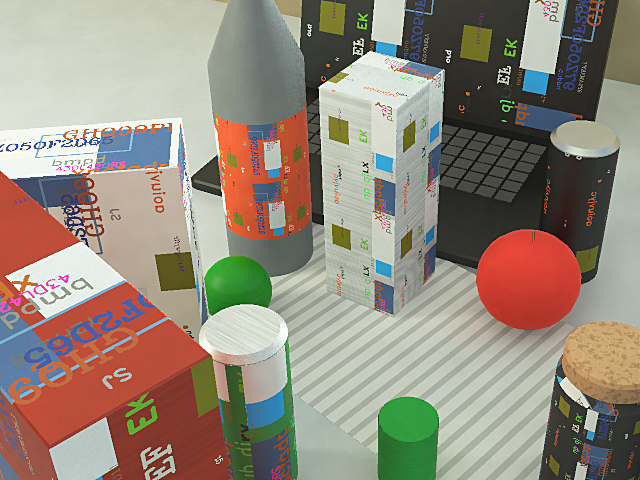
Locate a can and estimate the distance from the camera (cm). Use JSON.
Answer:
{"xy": [579, 189], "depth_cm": 71.6}

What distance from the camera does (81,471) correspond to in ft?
0.99

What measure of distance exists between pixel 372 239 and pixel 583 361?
236 mm

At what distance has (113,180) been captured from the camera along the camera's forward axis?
57.2 cm

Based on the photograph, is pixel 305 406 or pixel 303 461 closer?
pixel 303 461

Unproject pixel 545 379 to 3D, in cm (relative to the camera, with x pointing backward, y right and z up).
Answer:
(-69.1, 16.9, -10.4)

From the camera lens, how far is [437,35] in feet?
3.17

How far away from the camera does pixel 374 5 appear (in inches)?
38.93

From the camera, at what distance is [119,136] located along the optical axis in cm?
60.3

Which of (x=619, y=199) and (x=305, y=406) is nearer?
(x=305, y=406)

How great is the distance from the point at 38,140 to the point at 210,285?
185 millimetres

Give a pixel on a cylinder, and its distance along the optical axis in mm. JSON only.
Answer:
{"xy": [407, 440], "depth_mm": 576}

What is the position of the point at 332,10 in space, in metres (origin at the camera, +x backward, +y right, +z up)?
(-1.015, 0.014, 0.252)

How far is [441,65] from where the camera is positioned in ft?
3.21

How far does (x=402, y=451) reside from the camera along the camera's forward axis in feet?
1.91

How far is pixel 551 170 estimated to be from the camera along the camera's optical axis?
0.73 meters

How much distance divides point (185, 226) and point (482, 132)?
0.46 metres

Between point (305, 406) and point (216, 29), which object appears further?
point (216, 29)

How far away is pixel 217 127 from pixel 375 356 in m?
0.22
